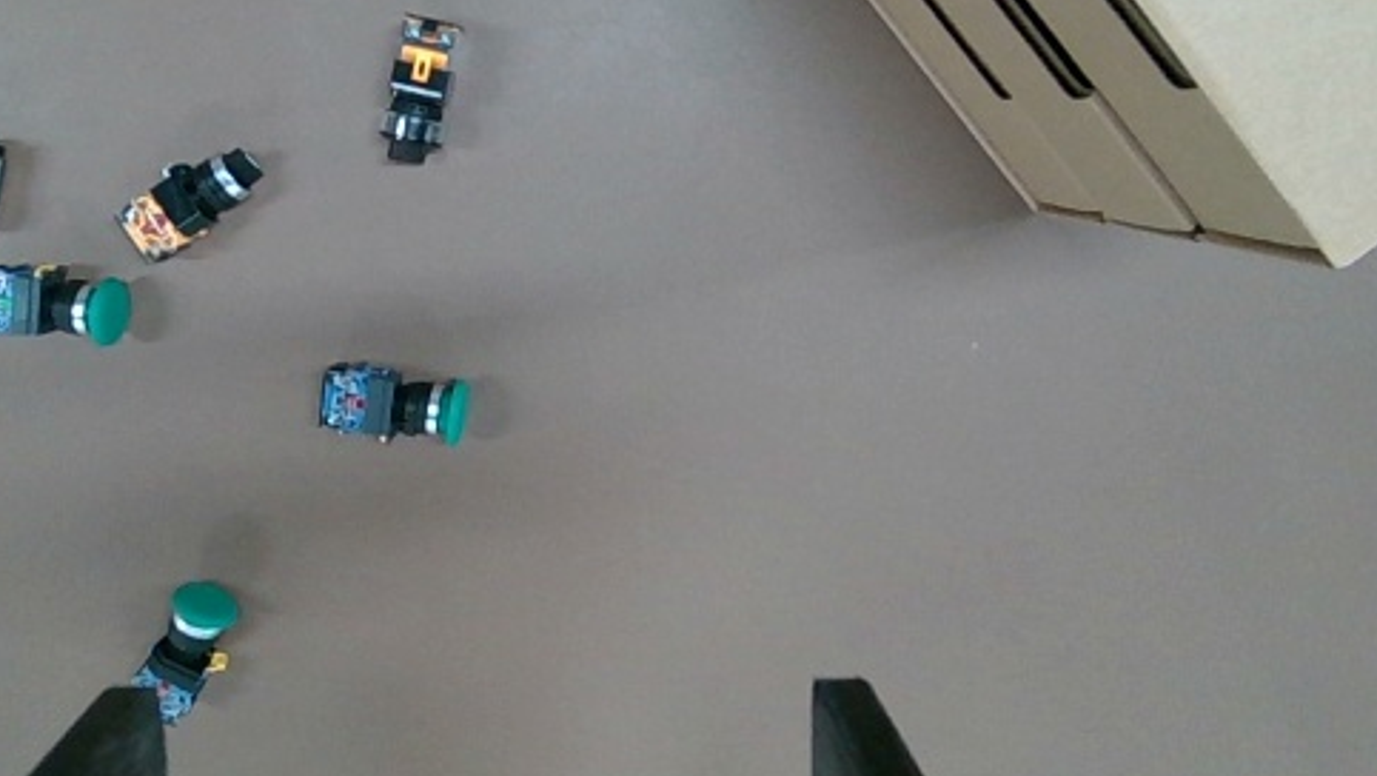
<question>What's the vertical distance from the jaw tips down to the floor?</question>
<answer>18.2 inches.</answer>
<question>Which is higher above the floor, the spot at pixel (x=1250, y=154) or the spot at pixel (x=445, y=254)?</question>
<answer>The spot at pixel (x=1250, y=154).</answer>
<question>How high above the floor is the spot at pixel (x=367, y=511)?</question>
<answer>0.0 inches.</answer>
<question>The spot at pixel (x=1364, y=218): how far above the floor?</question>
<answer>9.9 inches.</answer>
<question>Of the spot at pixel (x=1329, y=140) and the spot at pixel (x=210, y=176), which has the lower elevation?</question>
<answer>The spot at pixel (x=210, y=176).</answer>
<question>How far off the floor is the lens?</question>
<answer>24.2 inches.</answer>
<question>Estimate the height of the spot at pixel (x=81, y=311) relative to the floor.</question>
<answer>1.2 inches.</answer>
